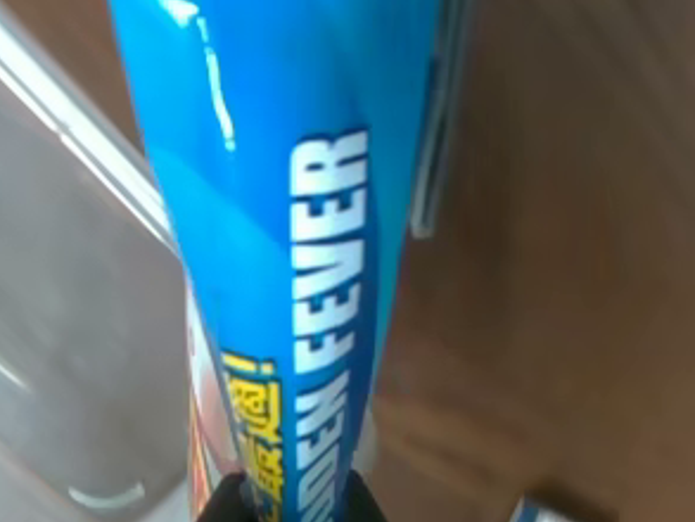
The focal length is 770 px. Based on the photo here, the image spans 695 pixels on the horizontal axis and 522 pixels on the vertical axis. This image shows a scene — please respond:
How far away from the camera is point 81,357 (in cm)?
32.6

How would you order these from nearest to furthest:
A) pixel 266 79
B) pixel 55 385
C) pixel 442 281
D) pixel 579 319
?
pixel 266 79
pixel 55 385
pixel 442 281
pixel 579 319

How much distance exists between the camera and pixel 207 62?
0.193ft

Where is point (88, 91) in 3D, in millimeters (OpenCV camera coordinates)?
(-110, -72, 317)

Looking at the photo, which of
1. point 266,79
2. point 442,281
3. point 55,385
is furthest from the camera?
point 442,281

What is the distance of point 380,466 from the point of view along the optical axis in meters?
0.375

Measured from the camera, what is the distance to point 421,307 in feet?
1.226

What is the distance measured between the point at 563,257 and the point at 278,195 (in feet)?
1.152

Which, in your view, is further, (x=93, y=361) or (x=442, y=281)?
(x=442, y=281)

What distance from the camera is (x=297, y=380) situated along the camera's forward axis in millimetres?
68

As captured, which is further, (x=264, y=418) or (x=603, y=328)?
(x=603, y=328)

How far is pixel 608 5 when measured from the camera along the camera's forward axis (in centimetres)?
38.9

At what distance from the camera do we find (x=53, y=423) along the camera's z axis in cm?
32.5

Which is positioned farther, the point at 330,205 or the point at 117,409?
the point at 117,409

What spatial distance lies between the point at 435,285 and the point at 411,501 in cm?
10.7

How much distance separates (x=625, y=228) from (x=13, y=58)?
0.304m

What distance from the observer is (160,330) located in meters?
0.336

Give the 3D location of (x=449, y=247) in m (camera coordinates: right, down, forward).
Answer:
(0.048, -0.007, 0.376)

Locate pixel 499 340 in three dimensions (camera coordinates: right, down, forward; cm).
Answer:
(7.4, 3.9, 38.9)

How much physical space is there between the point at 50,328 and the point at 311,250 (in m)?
0.286

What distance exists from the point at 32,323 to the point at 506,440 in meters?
0.235

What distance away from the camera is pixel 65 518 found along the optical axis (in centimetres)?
33.0

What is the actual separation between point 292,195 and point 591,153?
35.9 cm
